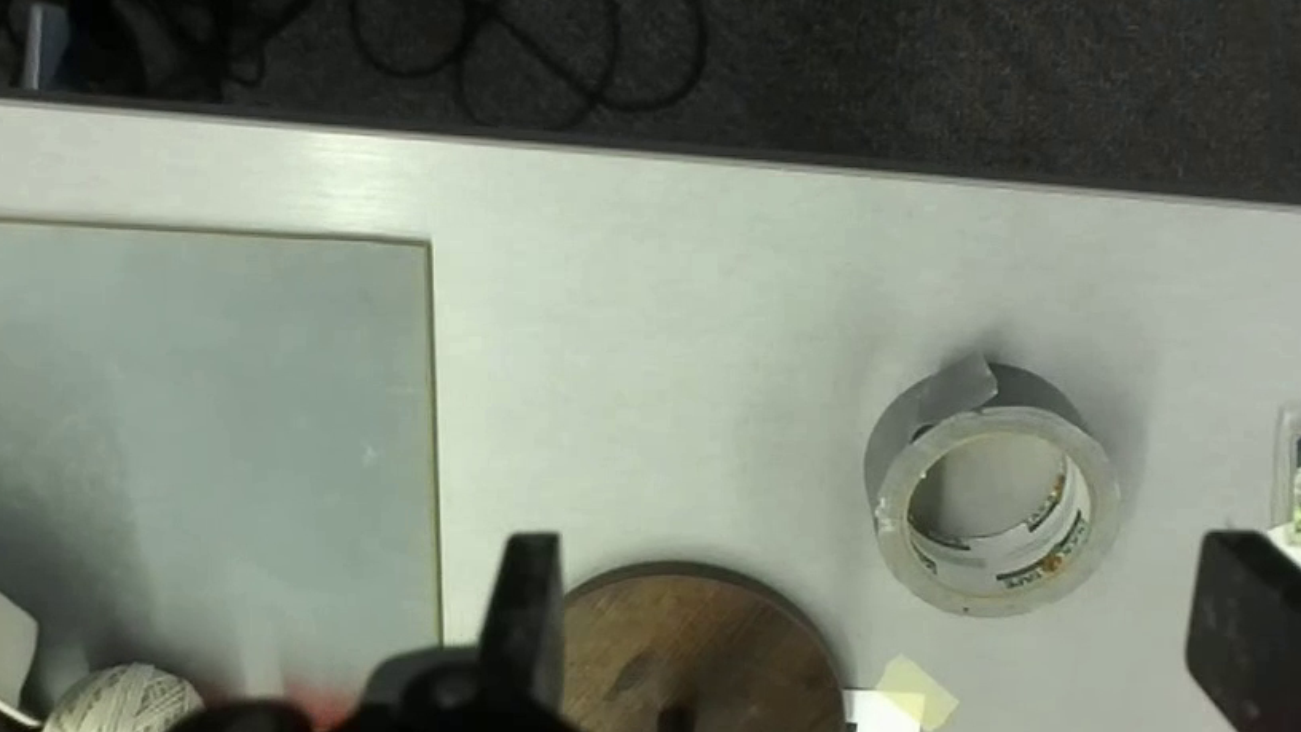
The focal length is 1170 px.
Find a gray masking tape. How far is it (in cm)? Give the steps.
Location: (998, 573)
Opposite edges: (943, 372), (1034, 607)
Apparent size = sqrt((1034 - 943)^2 + (607 - 372)^2) = 252 px
True size ≈ 10.9 cm
Depth = focal length * true size / apparent size = 1170 * 10.9 / 252 = 50.6 cm
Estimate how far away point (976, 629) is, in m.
0.574
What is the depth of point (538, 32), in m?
1.247
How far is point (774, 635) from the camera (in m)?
0.569
